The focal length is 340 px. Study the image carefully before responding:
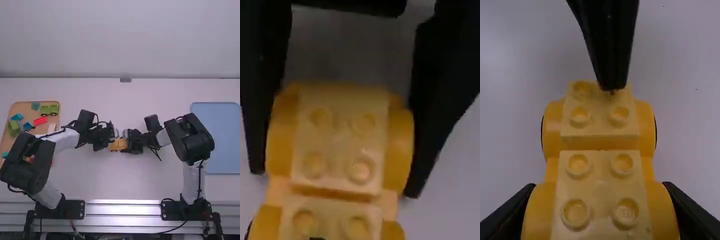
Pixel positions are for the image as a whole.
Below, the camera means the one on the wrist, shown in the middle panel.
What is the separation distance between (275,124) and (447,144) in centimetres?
8.5

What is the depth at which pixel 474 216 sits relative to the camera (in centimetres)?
15.5

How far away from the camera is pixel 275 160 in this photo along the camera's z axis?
0.12m

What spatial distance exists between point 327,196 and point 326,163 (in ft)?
0.04

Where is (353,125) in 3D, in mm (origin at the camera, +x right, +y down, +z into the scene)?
(-3, 2, 119)

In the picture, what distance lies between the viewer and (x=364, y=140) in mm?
118

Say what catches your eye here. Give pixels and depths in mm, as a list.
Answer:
- car (338, 142): 116 mm

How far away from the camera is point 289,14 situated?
155mm

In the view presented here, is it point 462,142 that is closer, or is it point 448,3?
point 448,3

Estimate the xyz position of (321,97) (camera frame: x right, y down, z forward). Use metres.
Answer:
(-0.014, -0.008, 0.121)

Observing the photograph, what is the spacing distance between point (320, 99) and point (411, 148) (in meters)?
0.04

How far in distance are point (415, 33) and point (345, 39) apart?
3.7 centimetres

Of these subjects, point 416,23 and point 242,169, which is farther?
point 416,23

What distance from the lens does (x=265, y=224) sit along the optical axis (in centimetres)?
10.8

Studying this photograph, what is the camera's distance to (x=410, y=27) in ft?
0.61

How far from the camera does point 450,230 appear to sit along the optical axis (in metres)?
0.15

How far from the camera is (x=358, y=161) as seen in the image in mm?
115

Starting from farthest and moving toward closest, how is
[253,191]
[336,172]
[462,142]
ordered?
1. [462,142]
2. [253,191]
3. [336,172]
